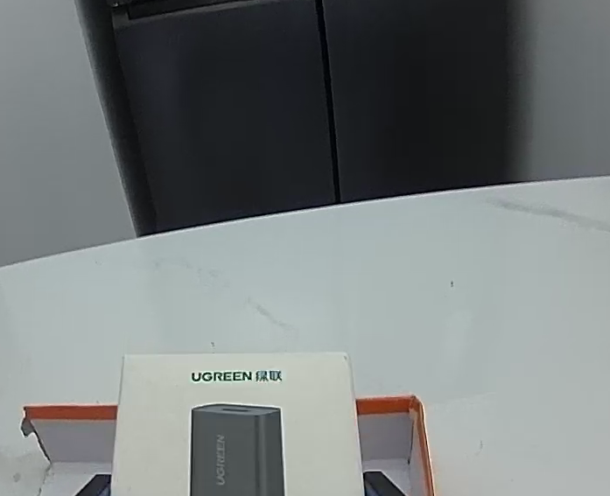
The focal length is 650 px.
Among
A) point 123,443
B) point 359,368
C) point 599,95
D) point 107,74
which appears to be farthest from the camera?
point 107,74

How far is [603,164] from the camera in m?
1.155

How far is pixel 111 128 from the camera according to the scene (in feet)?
4.170

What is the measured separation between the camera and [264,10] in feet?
4.003

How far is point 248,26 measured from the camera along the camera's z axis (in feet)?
4.034

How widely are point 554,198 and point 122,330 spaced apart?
16.22 inches

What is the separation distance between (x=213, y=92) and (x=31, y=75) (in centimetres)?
36.5

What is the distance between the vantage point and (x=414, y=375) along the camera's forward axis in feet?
1.376

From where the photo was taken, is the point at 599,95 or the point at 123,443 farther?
the point at 599,95

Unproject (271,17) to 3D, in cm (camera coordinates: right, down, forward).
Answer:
(-5.7, -45.5, 122.9)

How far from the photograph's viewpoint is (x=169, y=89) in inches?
50.17

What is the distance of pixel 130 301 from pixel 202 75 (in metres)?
0.851

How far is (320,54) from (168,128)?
34.5cm

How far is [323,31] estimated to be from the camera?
1266mm

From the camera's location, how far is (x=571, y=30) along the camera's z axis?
45.09 inches

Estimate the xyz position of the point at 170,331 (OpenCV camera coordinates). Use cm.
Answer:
(-10.0, 6.2, 47.8)

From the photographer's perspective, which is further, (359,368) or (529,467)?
(359,368)

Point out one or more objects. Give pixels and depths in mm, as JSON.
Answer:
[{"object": "orange-rimmed lid", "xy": [417, 446], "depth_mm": 326}]
